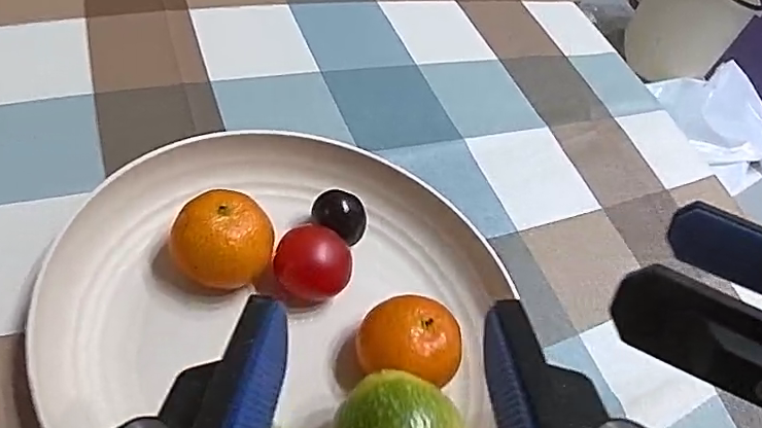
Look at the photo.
**Question:** What's the grasp width for the red tomato near (315, 260)? (in centimetres) Just the number.
**Answer:** 3.2

**Question:** Could you check which is nearer to the camera, the cream plate or the dark fruit near (339, 209)?
**Answer:** cream plate

**Question:** Q: distance between the cream plate near (115, 321) and the dark fruit near (339, 209)? (in centimetres) Just the number.
**Answer:** 10.5

